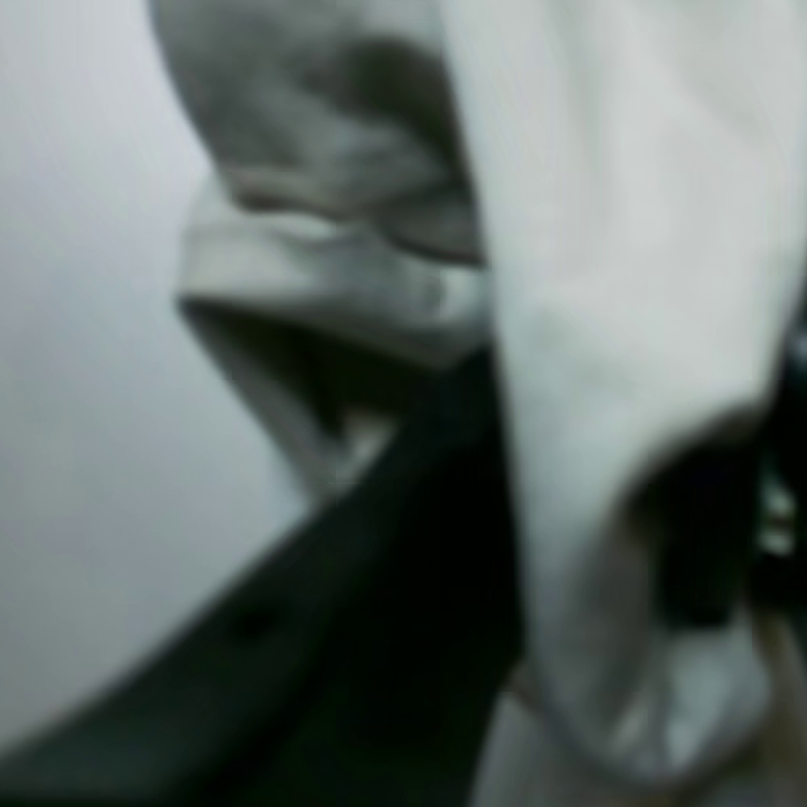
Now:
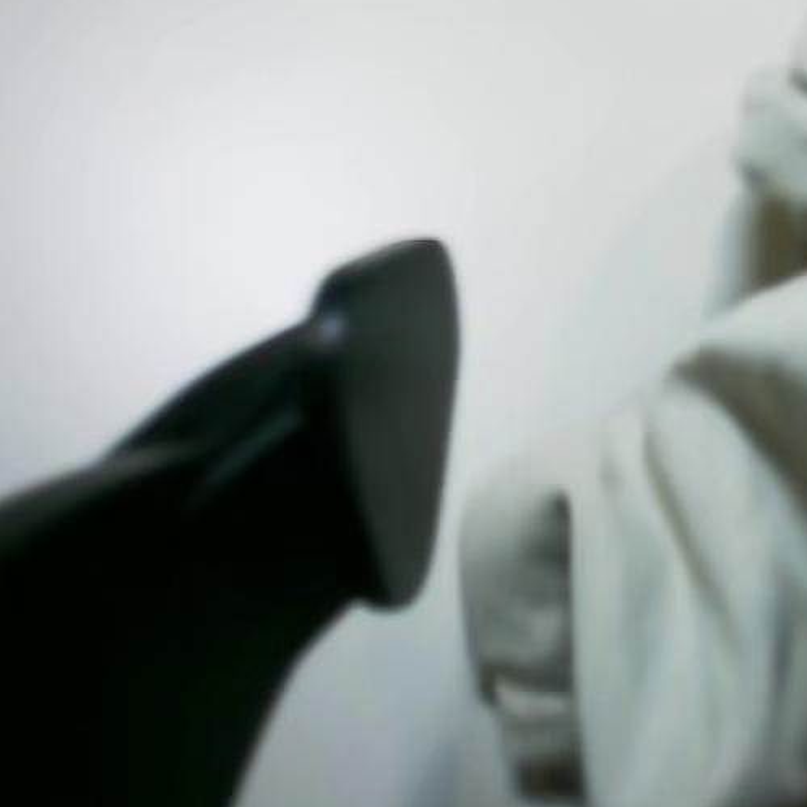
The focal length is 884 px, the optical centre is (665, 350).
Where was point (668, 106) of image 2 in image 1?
out of view
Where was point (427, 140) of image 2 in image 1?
out of view
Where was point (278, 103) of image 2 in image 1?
out of view
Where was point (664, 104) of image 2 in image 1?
out of view
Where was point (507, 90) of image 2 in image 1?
out of view
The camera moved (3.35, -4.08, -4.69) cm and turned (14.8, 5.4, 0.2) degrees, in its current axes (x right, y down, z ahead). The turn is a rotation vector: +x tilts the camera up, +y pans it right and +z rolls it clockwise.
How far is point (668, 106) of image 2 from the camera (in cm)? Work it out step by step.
Match in image 1: out of view, so can't triangulate
Depth ≈ 26.3 cm
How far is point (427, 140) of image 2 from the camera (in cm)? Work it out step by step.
Match in image 1: out of view, so can't triangulate
Depth ≈ 23.9 cm
